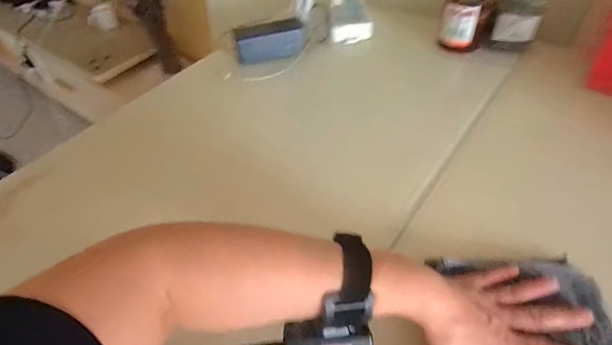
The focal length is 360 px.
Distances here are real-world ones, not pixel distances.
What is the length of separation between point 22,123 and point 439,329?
2.290 m

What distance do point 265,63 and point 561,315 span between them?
559mm

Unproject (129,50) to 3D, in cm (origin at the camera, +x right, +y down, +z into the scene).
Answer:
(-72.4, -50.1, 147.6)

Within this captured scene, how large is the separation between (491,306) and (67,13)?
206.6 centimetres

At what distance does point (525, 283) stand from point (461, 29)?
437 millimetres

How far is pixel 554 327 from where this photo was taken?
0.294 m

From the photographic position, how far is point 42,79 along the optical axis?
5.857 ft

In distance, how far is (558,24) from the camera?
628 mm

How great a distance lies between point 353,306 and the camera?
0.245 metres

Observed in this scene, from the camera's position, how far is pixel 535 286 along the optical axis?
323mm

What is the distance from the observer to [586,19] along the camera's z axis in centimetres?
61.0

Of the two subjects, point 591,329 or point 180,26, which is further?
point 180,26

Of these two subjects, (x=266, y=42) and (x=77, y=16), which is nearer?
(x=266, y=42)

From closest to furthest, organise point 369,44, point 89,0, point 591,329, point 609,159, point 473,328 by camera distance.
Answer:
point 473,328 → point 591,329 → point 609,159 → point 369,44 → point 89,0

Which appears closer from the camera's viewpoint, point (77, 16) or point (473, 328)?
point (473, 328)

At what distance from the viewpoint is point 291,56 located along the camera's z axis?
0.666 m

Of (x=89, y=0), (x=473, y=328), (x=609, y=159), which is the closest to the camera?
(x=473, y=328)

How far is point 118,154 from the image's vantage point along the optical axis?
0.604 m

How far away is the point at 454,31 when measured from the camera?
1.977 ft

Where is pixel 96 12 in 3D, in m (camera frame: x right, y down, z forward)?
(-0.871, -0.666, 1.492)

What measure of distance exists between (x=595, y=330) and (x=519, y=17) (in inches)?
18.25

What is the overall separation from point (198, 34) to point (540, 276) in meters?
1.473

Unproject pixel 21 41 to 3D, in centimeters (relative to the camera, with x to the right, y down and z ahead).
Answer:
(-143.2, -65.8, 180.7)
